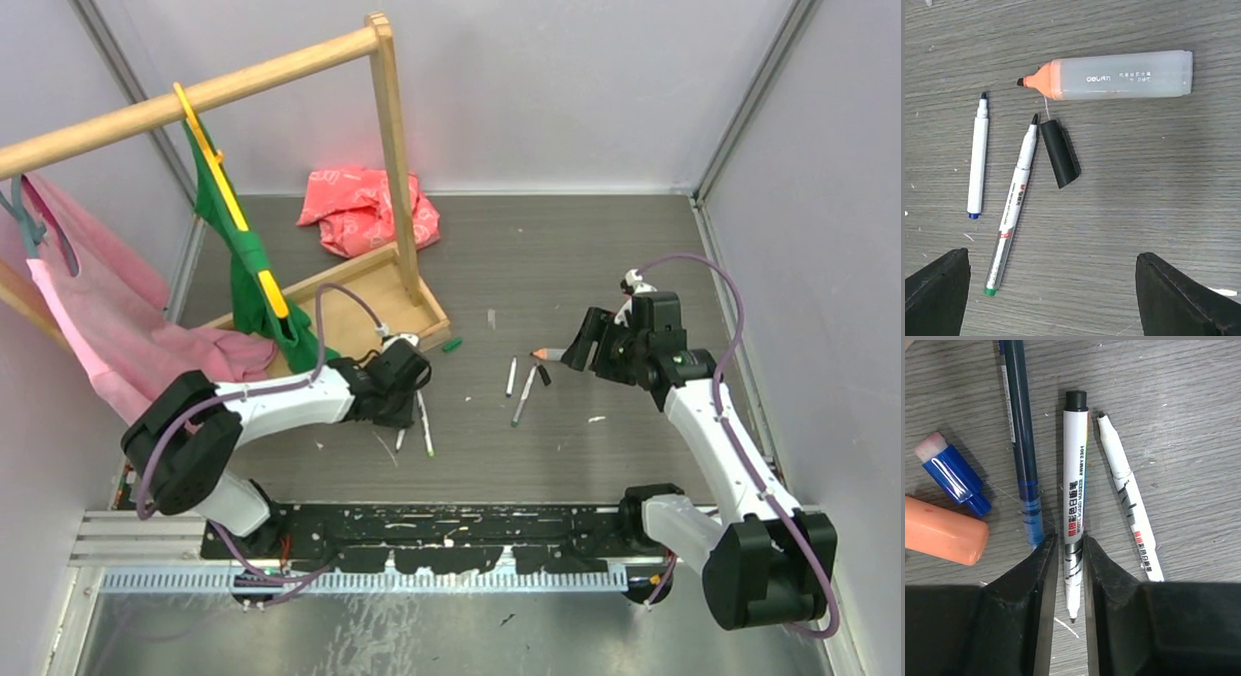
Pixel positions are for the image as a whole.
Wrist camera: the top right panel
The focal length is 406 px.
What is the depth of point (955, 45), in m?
0.272
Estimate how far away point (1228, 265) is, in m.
0.231
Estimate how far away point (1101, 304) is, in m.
0.270
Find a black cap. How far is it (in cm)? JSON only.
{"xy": [1061, 153], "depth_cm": 24.9}
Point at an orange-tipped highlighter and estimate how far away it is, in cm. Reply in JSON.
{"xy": [1114, 74], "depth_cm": 22.1}
